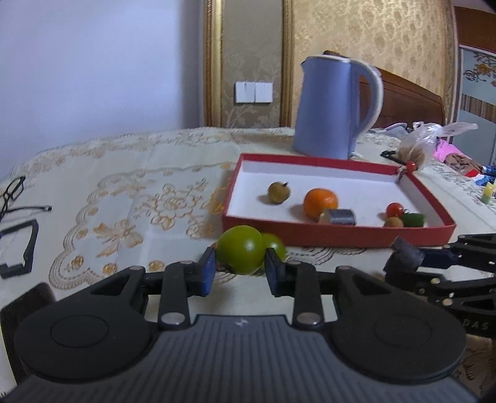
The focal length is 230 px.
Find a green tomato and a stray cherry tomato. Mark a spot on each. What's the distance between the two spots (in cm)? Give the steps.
Green tomato: at (240, 248), depth ≈ 14.1 cm
Stray cherry tomato: at (395, 209), depth ≈ 27.1 cm
Offset in the image plane ≈ 21.6 cm
Depth offset = 27.1 - 14.1 = 13.0 cm
Distance = √(offset in the image plane² + depth offset²) = √(21.6² + 13.0²) = 25.2 cm
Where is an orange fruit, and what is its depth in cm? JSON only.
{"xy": [319, 199], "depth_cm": 26.8}
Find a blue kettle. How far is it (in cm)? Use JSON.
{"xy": [328, 128], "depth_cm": 45.4}
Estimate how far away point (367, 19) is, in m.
0.974
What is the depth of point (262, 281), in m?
0.201
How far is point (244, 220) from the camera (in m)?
0.230
